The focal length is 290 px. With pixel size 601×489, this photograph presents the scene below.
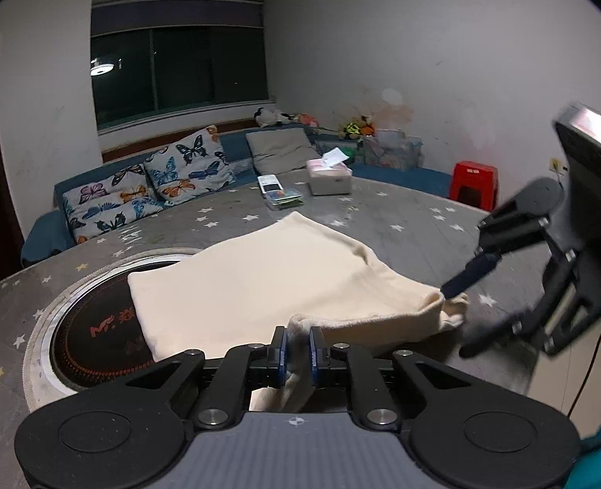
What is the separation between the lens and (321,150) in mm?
2607

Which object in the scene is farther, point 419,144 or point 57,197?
point 419,144

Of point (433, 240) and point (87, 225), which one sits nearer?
point (433, 240)

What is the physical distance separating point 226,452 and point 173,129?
2.779m

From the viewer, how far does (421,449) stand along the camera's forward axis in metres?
0.043

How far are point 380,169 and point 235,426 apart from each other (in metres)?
2.204

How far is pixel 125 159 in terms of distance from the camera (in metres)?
1.698

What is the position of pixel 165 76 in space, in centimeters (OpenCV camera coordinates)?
(-133.6, -170.6, 232.9)

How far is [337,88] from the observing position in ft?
8.197

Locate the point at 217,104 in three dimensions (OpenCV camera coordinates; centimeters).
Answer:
(-84.6, -145.7, 267.6)

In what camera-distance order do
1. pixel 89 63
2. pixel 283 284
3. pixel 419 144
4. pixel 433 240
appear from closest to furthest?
pixel 283 284, pixel 433 240, pixel 89 63, pixel 419 144

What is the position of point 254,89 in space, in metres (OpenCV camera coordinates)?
(-0.538, -1.832, 3.046)

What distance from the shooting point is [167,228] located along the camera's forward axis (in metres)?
0.506

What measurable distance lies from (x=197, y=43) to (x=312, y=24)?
1.208 m

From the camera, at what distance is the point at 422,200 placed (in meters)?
0.559

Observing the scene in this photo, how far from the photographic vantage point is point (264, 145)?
2.322m

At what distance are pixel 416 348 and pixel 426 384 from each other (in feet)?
0.554

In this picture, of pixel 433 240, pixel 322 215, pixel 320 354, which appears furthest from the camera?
pixel 322 215

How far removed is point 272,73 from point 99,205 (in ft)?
8.264

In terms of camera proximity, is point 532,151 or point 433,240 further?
point 532,151

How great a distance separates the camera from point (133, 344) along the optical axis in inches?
9.65

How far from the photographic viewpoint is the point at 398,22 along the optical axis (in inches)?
69.53

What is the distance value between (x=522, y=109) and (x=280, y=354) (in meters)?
2.239
